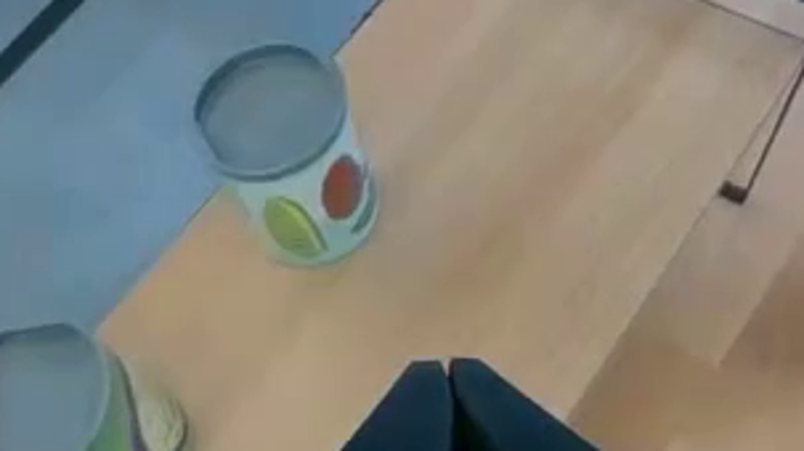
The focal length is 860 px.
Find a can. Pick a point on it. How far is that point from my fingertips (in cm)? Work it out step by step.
Where the fingertips would meet: pixel (437, 398), depth ~ 11.0 cm
Can: pixel (277, 128), depth ~ 33.4 cm
Ahead = object depth - fingertip depth = 33.4 - 11.0 = 22.4 cm
Right of the fingertips ~ -4.1 cm
Down from the fingertips ~ -6.5 cm
Total distance = sqrt(ahead**2 + right**2 + down**2) = sqrt(22.4**2 + (-4.1)**2 + (-6.5)**2) = 23.7 cm
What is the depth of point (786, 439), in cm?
46.6
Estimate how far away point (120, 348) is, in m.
0.39
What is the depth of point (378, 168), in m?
0.41
